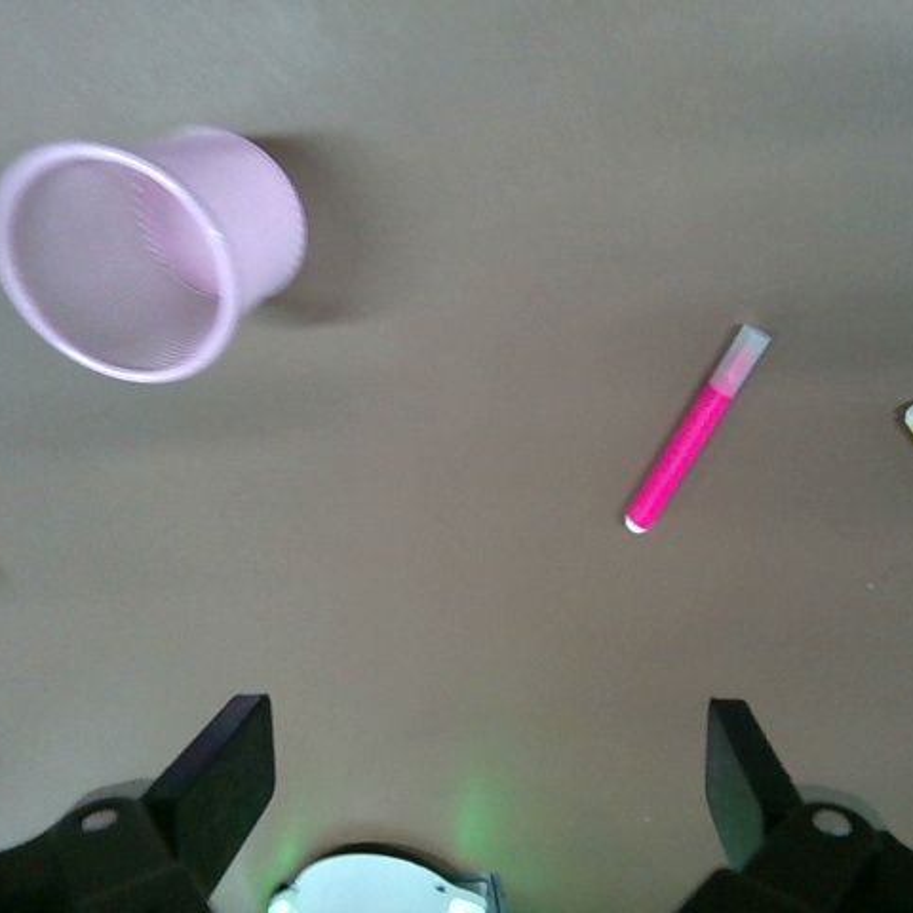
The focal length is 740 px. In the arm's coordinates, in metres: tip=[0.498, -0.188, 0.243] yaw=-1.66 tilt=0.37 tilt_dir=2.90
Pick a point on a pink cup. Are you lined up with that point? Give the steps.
Pink cup: at (134, 257)
Where the gripper would land: (542, 371)
Offset right in the picture: about -0.193 m
Offset up in the picture: about 0.067 m
Picture right, in the arm's axes = (cos(yaw), sin(yaw)) = (cos(-1.66), sin(-1.66)) = (-0.089, -0.996)
Picture up, in the arm's axes = (-sin(yaw), cos(yaw)) = (0.996, -0.089)
Move = offset right * picture right + offset up * picture up = -0.193 * (-0.089, -0.996) + 0.067 * (0.996, -0.089) = (0.084, 0.186) m
New position = tip + move = (0.498, -0.188) + (0.084, 0.186) = (0.582, -0.002) m
Distance to move = sqrt(0.084^2 + 0.186^2) = 0.204 m
Lined up (within 0.02 m)? 0.204 >= 0.02, so no
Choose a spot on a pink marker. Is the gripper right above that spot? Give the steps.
Pink marker: at (693, 430)
Where the gripper would land: (542, 371)
Offset right in the picture: about 0.080 m
Offset up in the picture: about -0.031 m
Picture right, in the arm's axes = (cos(yaw), sin(yaw)) = (cos(-1.66), sin(-1.66)) = (-0.089, -0.996)
Picture up, in the arm's axes = (-sin(yaw), cos(yaw)) = (0.996, -0.089)
Move = offset right * picture right + offset up * picture up = 0.080 * (-0.089, -0.996) + (-0.031) * (0.996, -0.089) = (-0.038, -0.077) m
New position = tip + move = (0.498, -0.188) + (-0.038, -0.077) = (0.460, -0.265) m
Distance to move = sqrt((-0.038)^2 + (-0.077)^2) = 0.086 m
Lined up (within 0.02 m)? 0.086 >= 0.02, so no
